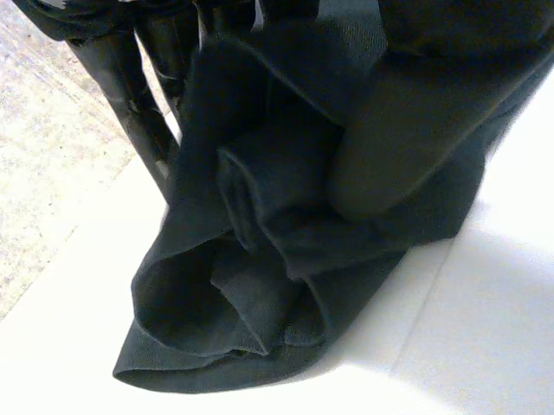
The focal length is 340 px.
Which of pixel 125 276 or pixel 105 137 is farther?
pixel 105 137

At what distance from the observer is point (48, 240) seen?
50.3cm

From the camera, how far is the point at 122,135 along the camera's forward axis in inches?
21.41

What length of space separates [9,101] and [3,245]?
20.0cm

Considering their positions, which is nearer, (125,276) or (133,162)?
(125,276)

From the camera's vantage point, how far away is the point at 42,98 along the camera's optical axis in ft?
1.563

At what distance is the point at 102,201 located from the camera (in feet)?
1.749

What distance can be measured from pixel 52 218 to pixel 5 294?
0.122 meters

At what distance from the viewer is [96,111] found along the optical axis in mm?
518

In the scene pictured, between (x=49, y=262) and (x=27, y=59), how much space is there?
28.9cm

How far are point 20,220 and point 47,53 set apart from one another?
0.785 feet

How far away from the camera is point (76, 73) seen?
49.6cm

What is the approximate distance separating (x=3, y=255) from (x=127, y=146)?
0.233m

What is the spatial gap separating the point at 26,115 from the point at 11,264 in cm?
21.2

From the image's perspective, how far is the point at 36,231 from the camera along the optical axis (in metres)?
0.493

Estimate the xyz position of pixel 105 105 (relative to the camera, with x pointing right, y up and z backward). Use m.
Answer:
(-0.268, 0.164, -0.524)

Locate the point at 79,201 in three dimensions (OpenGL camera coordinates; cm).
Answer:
(-30.6, 1.3, -52.1)

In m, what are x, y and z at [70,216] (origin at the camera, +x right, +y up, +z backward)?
(-0.317, -0.009, -0.516)

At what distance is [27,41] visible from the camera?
1.504ft

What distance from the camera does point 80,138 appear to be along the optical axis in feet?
1.673
